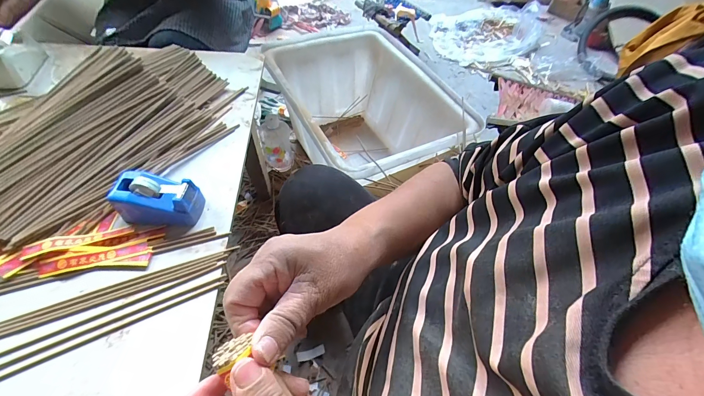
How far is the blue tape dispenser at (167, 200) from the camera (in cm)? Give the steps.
Opposite edges: (106, 194), (204, 207)
Real size ≈ 13.4 cm
Size in the image = √((204 - 106)² + (207 - 194)²) = 99 px
Focal length ≈ 310 px
Depth = focal length · real size / size in the image = 310 · 13.4 / 99 = 42.0 cm
